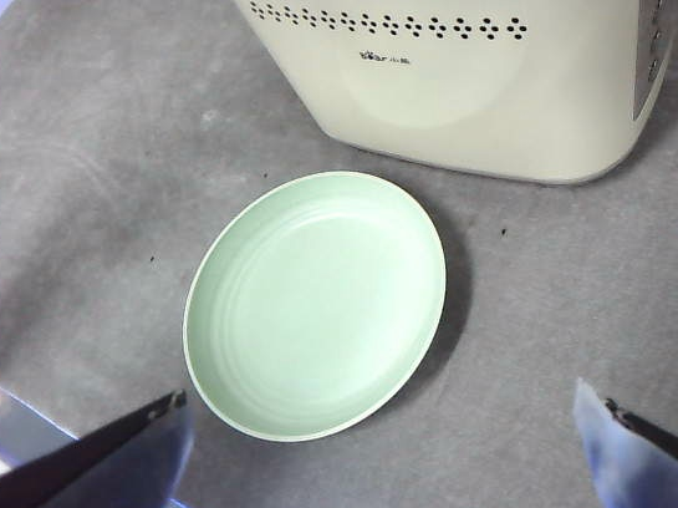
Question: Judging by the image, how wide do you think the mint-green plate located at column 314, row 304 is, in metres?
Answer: ~0.200 m

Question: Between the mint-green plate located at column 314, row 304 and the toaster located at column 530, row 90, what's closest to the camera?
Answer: the toaster

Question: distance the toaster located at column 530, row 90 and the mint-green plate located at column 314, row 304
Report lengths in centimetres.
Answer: ~20.6 cm

